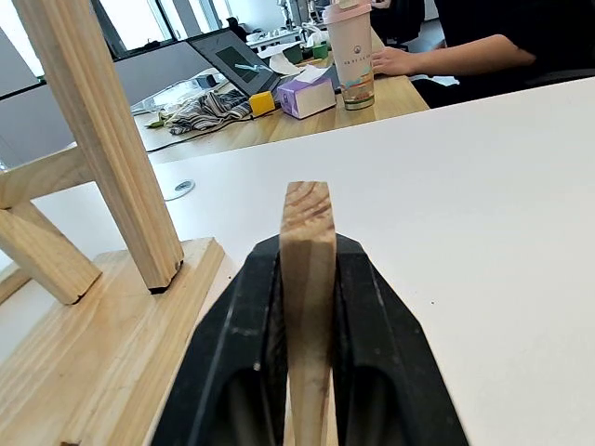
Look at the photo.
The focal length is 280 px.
1. Please report the distance between the lens and the spot at column 65, row 293. Answer in centimetres. Tell me briefly.
Depth: 23.5 centimetres.
2. What's the distance from my viewpoint to the spot at column 589, row 418, in centimetres? Tell me briefly.
Maybe 12.9 centimetres.
3. Hey, which is nearer the camera, the spot at column 292, row 124 or the spot at column 307, row 297? Tell me briefly.
That's the spot at column 307, row 297.
4. What's the distance to the spot at column 35, row 190 from the camera position, in centimetres? Tell me briefly.
Maybe 22.4 centimetres.
5. what depth is the spot at column 52, row 399 at
Answer in centimetres. Tell me briefly.
The camera is 17.4 centimetres from the spot at column 52, row 399.
6. Find the depth of the spot at column 296, row 283. Answer in centimetres. Tell me briefly.
Looks like 7.1 centimetres.
7. Now find how far the spot at column 307, row 297 is from the spot at column 292, row 124. Answer in centimetres. Tell me briefly.
My estimate is 60.1 centimetres.
